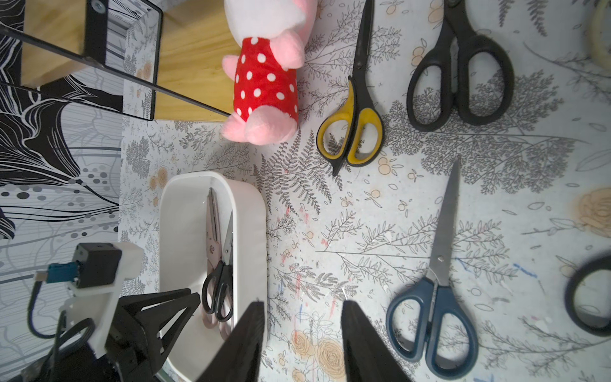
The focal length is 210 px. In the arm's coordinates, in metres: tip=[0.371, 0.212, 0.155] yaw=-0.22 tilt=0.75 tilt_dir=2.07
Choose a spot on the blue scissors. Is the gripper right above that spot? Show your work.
Blue scissors: at (444, 305)
Where the gripper would land: (377, 256)
Gap right in the picture ≈ 0.054 m
Gap up in the picture ≈ -0.031 m
Picture right, in the arm's axes = (cos(yaw), sin(yaw)) = (cos(-0.22), sin(-0.22)) = (0.976, -0.218)
Picture up, in the arm's axes = (-sin(yaw), cos(yaw)) = (0.218, 0.976)
Move = gap right × picture right + gap up × picture up = 0.054 × (0.976, -0.218) + (-0.031) × (0.218, 0.976) = (0.046, -0.042) m
Target = tip + move = (0.371, 0.212) + (0.046, -0.042) = (0.417, 0.170) m
Distance to move = √(0.046² + (-0.042)²) = 0.062 m
Lined up (within 0.02 m)? 0.062 ≥ 0.02, so no
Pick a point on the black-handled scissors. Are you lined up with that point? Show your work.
Black-handled scissors: at (474, 44)
Where the gripper would land: (377, 256)
Gap right in the picture ≈ 0.082 m
Gap up in the picture ≈ 0.165 m
Picture right, in the arm's axes = (cos(yaw), sin(yaw)) = (cos(-0.22), sin(-0.22)) = (0.976, -0.218)
Picture up, in the arm's axes = (-sin(yaw), cos(yaw)) = (0.218, 0.976)
Move = gap right × picture right + gap up × picture up = 0.082 × (0.976, -0.218) + 0.165 × (0.218, 0.976) = (0.116, 0.143) m
Target = tip + move = (0.371, 0.212) + (0.116, 0.143) = (0.487, 0.355) m
Distance to move = √(0.116² + 0.143²) = 0.184 m
Lined up (within 0.02 m)? 0.184 ≥ 0.02, so no
